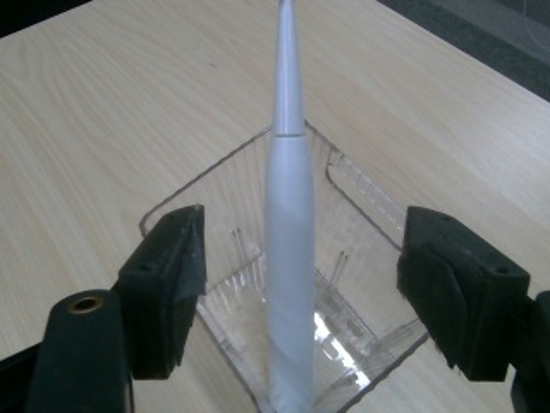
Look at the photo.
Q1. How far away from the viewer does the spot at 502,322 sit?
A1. About 7 cm.

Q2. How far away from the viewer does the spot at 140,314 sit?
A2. About 7 cm.

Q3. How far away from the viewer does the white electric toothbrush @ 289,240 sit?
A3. About 16 cm.

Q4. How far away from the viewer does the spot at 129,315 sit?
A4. About 7 cm.

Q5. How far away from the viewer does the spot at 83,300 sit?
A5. About 7 cm.

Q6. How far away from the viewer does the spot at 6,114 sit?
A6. About 34 cm.

